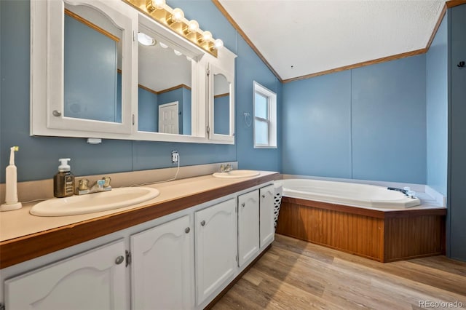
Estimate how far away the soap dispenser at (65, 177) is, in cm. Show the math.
Edges: (64, 158), (64, 197)
Physical size ≈ 19.8 cm
Size in pixels = 197 − 158 = 39 px
Focal length ≈ 190 px
Distance from the camera = focal length × physical size ÷ size in pixels = 190 × 19.8 ÷ 39 = 96.5 cm
